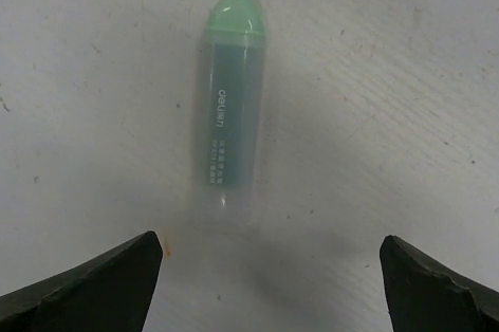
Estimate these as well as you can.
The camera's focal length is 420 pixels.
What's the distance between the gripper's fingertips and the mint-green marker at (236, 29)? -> 7.9 centimetres
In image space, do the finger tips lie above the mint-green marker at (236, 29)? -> no
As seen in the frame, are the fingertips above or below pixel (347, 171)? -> below
